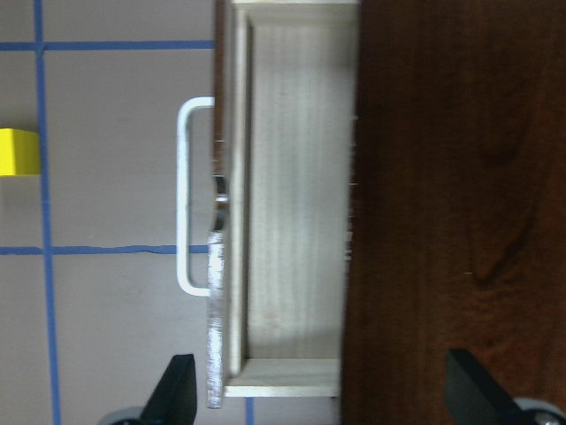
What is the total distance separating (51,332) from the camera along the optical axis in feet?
1.647

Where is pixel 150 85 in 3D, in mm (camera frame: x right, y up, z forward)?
(-158, 151, 481)

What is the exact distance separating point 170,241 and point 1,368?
264 millimetres

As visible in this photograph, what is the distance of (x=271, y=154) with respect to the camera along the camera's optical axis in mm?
365

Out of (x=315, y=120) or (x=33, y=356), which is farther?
(x=33, y=356)

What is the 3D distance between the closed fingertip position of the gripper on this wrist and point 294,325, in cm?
21.9

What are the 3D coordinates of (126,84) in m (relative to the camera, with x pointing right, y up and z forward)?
(-0.186, 0.152, 0.480)

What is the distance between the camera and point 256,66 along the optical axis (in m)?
0.358

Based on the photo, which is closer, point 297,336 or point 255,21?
point 255,21

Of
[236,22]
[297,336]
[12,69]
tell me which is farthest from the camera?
[12,69]

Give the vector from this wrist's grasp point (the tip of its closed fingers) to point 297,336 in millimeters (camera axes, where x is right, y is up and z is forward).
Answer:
(-1, -55, 215)

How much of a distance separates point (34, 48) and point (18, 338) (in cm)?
34.8

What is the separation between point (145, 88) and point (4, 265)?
27.3cm

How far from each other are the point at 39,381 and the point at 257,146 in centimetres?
41.3

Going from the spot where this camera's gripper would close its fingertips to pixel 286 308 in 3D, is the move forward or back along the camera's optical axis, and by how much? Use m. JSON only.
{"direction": "forward", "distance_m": 0.214}

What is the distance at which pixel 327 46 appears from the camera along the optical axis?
0.359 meters

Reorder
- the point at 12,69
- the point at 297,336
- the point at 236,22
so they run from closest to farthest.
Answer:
1. the point at 236,22
2. the point at 297,336
3. the point at 12,69

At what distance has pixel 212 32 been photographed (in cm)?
47.8

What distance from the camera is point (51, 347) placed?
19.83 inches

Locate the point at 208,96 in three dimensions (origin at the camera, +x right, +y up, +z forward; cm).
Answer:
(-9.1, 13.9, 48.5)

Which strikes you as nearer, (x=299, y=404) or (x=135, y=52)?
(x=135, y=52)

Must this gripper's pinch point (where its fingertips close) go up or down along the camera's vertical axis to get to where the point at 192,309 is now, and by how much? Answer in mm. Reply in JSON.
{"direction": "down", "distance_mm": 60}

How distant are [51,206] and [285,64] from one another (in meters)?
0.331

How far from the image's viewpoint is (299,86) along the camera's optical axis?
361 mm

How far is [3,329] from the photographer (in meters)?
0.499

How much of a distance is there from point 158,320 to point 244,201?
0.785 ft

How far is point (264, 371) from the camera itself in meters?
0.355
